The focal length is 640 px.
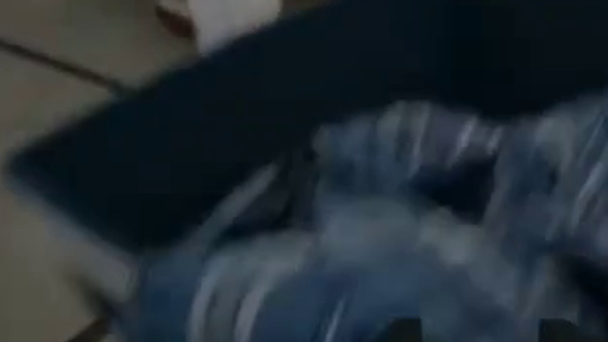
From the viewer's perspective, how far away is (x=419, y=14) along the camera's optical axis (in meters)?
0.520

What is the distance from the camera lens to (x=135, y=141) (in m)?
0.349

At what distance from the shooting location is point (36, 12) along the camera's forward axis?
368.7 centimetres

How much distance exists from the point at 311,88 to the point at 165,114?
117 mm

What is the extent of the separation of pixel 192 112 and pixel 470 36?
0.272 m

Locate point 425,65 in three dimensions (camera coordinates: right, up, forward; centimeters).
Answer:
(10.2, 8.8, 53.0)

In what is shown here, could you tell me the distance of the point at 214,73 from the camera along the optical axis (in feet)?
1.274

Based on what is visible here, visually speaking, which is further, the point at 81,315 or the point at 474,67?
the point at 81,315

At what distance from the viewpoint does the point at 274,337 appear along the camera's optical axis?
8.02 inches

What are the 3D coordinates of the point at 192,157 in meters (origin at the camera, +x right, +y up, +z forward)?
(-0.060, 0.007, 0.375)

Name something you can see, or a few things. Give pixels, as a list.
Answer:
- shirt (440,233)

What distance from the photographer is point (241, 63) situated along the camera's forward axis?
0.403 meters

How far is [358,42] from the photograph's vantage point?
0.475m

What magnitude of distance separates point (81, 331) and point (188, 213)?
1457mm

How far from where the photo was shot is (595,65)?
0.466 metres

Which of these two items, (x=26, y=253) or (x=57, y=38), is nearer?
(x=26, y=253)

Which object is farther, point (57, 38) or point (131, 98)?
point (57, 38)

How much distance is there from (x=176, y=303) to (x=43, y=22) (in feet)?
11.956
